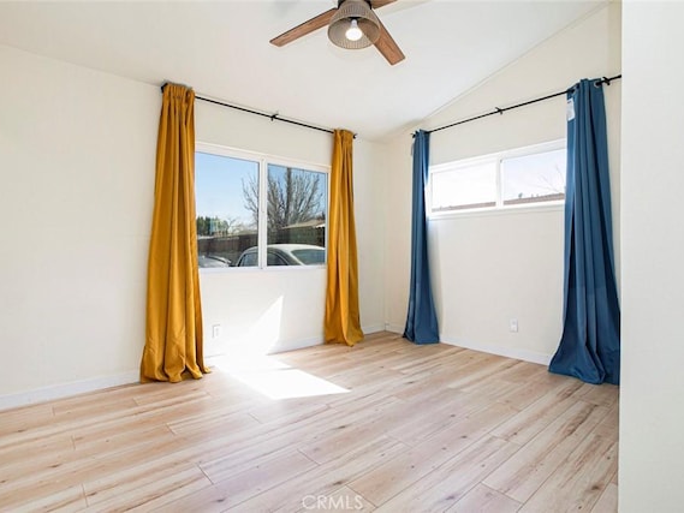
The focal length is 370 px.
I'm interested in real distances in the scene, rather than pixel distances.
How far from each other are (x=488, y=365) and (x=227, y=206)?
9.75ft

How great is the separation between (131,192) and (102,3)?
130cm

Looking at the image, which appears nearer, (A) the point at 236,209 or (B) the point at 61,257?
(B) the point at 61,257

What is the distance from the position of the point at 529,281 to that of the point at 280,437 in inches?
112

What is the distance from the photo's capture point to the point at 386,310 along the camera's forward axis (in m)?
5.04

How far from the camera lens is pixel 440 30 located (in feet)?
10.1

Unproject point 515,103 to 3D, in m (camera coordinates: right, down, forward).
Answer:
(1.74, -1.54, 3.80)

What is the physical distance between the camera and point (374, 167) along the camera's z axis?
16.0 ft

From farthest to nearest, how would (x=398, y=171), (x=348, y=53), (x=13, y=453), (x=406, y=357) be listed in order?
(x=398, y=171)
(x=406, y=357)
(x=348, y=53)
(x=13, y=453)

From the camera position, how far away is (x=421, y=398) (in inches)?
110

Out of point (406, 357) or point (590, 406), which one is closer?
point (590, 406)

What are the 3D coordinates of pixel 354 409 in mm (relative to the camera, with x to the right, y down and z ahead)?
(79, 1066, 2569)

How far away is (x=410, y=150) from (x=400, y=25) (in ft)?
6.09

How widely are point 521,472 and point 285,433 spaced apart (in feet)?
4.22

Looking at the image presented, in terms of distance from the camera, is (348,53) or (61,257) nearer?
(61,257)

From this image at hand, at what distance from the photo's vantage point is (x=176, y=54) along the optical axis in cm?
275

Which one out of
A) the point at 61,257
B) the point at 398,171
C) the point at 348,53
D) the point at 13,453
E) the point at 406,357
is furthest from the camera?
the point at 398,171

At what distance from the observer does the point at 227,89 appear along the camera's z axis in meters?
3.26

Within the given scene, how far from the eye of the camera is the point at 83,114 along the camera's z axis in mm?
2715

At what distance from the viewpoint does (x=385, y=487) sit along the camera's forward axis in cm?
173

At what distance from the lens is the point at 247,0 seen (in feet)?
8.00

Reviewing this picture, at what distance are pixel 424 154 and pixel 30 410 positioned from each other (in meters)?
4.34

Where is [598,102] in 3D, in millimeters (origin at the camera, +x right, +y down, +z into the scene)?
(2163, -1304, 3218)
